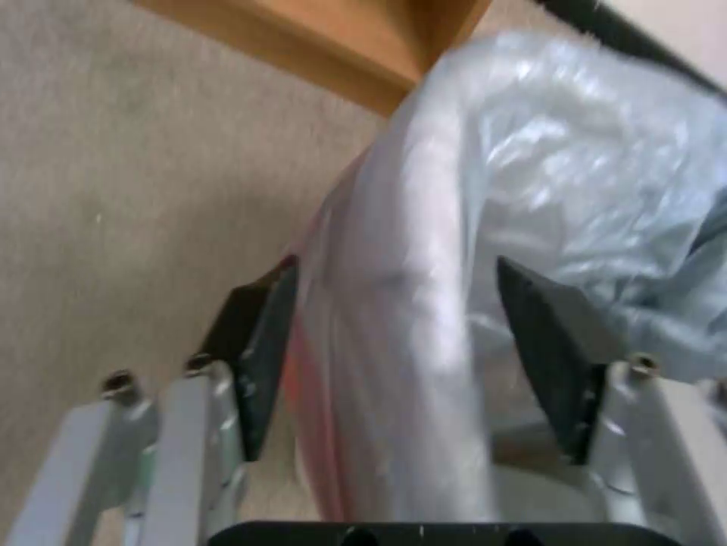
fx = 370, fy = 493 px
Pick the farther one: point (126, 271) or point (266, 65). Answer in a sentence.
Seen from the camera, of point (126, 271) and point (266, 65) the further one is point (266, 65).
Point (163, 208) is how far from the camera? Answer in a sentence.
Seen from the camera, point (163, 208) lies at a depth of 13.4 inches.
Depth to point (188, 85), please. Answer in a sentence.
Point (188, 85) appears at a camera distance of 14.9 inches.
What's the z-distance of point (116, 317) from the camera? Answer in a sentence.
From where the picture was taken, point (116, 317) is about 12.1 inches away.
